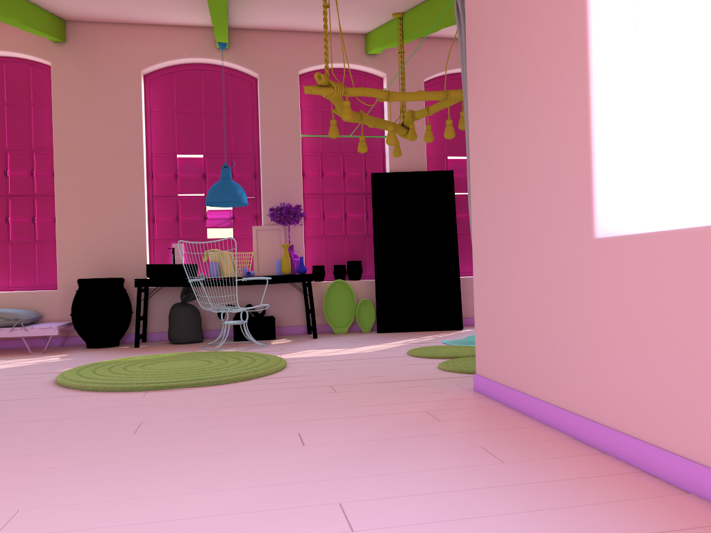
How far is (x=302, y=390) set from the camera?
429cm

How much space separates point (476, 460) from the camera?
8.51 feet

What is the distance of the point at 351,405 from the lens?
12.3 ft

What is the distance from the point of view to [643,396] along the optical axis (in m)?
2.40

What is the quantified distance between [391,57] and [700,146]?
6.34 metres

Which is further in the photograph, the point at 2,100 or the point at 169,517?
the point at 2,100

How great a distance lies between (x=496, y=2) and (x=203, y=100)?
5.61 meters

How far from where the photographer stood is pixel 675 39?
2.88 metres

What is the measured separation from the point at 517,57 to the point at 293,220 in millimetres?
5085

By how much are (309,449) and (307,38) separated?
22.6 feet

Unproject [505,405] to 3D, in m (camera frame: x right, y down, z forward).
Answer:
(0.88, 0.77, 3.61)

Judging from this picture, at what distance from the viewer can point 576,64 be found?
9.17ft

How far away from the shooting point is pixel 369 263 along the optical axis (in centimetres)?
879

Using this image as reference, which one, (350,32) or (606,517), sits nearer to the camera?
(606,517)

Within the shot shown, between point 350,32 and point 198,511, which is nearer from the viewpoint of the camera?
point 198,511

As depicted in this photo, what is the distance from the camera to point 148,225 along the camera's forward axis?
8.19 meters

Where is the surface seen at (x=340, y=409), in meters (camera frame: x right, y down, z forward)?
(-0.09, 0.80, 3.63)

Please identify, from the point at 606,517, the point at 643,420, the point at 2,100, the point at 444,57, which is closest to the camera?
the point at 606,517

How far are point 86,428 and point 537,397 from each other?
95.9 inches

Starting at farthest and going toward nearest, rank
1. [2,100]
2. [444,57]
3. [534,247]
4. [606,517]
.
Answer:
[444,57], [2,100], [534,247], [606,517]

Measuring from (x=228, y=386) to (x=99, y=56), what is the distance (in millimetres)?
5463

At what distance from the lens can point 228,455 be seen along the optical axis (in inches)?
109

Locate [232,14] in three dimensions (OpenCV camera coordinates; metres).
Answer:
(-1.41, -2.97, 7.07)
